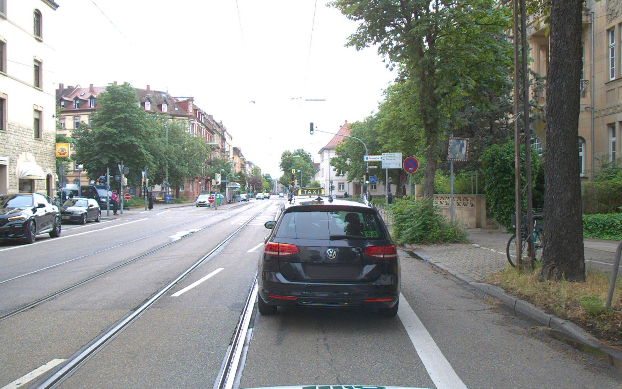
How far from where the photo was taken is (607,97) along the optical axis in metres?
23.3

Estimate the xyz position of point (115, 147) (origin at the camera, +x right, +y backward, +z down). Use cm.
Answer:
(-2144, -5600, -451)

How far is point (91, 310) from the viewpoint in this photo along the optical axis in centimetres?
698

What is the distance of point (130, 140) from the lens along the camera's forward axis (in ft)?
185

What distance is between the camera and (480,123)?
883 inches

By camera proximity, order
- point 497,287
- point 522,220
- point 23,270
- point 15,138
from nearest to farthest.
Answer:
point 497,287, point 522,220, point 23,270, point 15,138

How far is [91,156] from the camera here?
194ft

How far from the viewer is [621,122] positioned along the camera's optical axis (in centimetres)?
2254

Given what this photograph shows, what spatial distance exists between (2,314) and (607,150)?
79.1 ft

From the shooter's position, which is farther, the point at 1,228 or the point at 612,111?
the point at 612,111

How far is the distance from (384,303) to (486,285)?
13.1ft

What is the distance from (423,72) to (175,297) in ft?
39.6

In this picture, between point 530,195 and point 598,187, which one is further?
point 598,187

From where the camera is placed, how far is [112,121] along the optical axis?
189 ft

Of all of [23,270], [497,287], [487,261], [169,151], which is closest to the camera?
[497,287]

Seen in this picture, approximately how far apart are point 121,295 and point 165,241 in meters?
9.45

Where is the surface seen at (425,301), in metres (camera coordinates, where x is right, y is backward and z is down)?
(1.63, -7.78, 1.56)

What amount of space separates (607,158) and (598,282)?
1799cm

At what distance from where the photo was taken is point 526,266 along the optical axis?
8.72m

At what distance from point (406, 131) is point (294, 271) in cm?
4001

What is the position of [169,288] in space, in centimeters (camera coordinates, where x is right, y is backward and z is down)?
(-240, -858, 152)

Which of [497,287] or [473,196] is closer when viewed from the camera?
[497,287]

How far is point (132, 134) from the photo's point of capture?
58.7 meters
